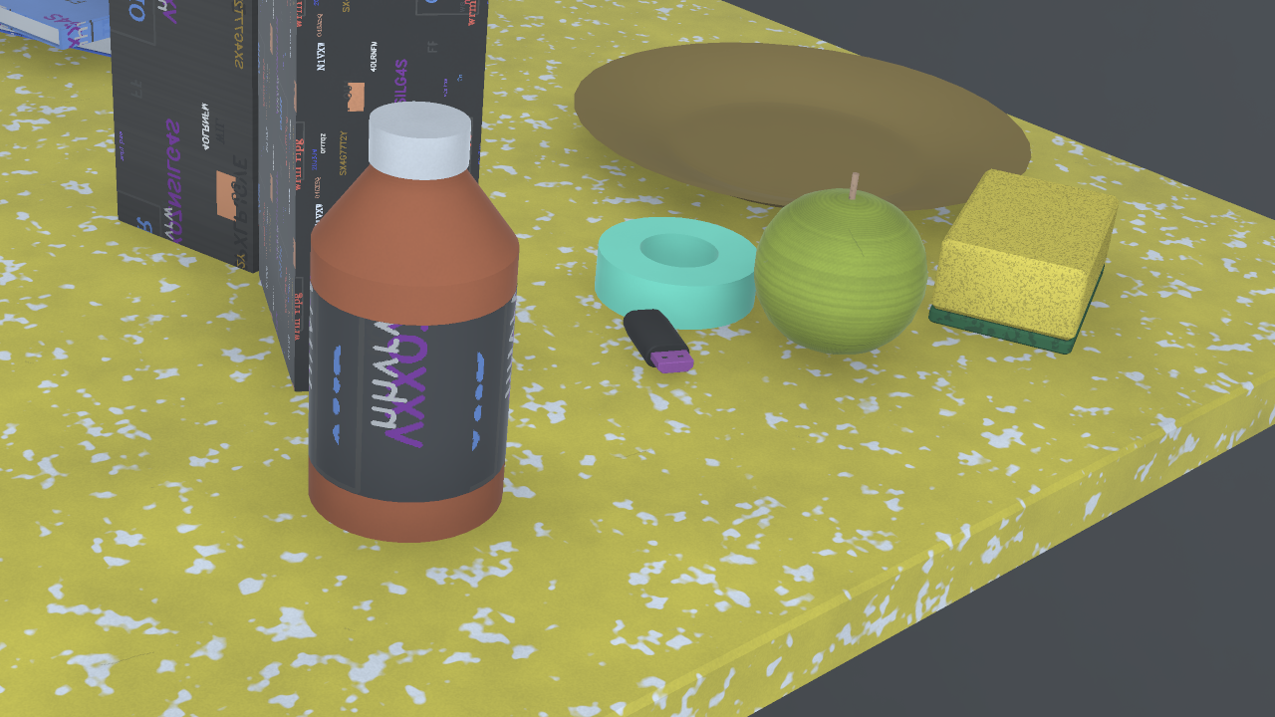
The plug seen at (657, 341) and the bottle seen at (410, 337) sit about 17 cm from each other.
The spot at (319, 215) and the plate seen at (798, 123) sit about 36 cm from each other.
The spot at (518, 231) and the spot at (748, 245) sit about 10 cm from each other.
The spot at (1066, 329) and the spot at (1199, 700) sit about 65 cm from each other.
